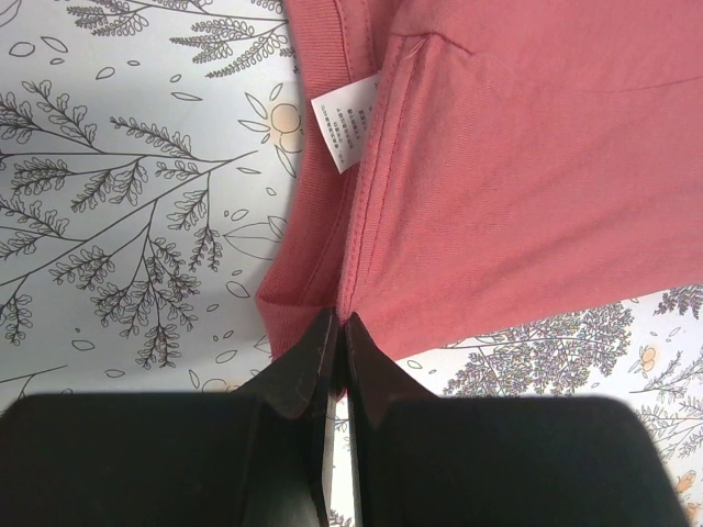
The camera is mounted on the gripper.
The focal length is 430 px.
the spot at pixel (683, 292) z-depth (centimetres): 25
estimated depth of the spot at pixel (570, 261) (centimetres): 20
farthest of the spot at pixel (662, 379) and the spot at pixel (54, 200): spot at pixel (662, 379)
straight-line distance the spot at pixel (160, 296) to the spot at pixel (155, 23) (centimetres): 9
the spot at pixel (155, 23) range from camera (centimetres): 13
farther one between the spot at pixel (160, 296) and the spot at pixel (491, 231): spot at pixel (491, 231)
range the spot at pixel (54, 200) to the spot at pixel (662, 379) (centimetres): 33
